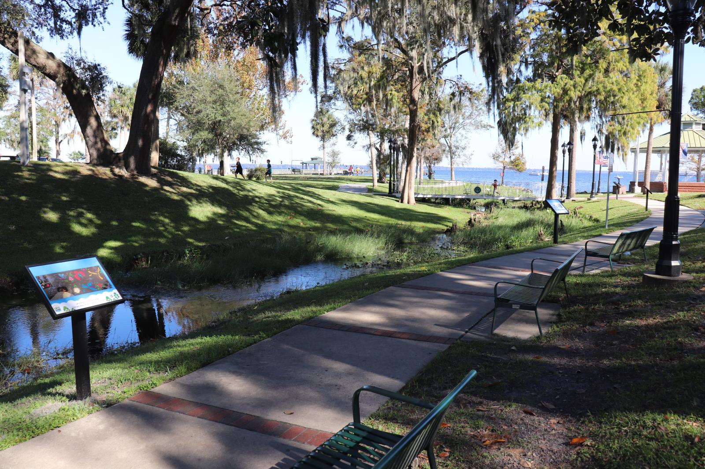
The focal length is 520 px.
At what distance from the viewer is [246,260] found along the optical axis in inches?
541

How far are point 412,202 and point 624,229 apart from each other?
1481 centimetres

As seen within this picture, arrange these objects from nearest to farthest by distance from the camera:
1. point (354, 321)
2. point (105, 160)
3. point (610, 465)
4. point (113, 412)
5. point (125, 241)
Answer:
1. point (610, 465)
2. point (113, 412)
3. point (354, 321)
4. point (125, 241)
5. point (105, 160)

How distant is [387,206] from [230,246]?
13.5m

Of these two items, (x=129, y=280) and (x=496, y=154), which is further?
(x=496, y=154)

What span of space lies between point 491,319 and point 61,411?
194 inches

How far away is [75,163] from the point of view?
67.5ft

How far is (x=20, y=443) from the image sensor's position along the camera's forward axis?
12.3 ft

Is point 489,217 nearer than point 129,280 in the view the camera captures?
No

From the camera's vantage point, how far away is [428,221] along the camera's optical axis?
2459cm

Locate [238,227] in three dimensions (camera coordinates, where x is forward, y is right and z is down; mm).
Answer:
(18906, -4126, -246)

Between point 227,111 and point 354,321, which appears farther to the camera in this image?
point 227,111

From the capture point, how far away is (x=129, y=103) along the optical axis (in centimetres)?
5531

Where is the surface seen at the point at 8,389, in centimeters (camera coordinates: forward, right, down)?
(583, -383, 172)

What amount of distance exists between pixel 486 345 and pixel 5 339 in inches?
287

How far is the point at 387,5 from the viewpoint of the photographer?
484 inches

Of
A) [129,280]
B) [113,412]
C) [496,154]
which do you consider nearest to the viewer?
[113,412]

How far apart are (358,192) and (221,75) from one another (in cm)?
1241

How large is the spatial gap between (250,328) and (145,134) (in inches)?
608

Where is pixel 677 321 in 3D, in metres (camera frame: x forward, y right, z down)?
(5.75, 3.56, 0.95)

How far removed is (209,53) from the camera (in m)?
34.2

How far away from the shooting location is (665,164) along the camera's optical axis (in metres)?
45.0

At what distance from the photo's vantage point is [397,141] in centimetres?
3781
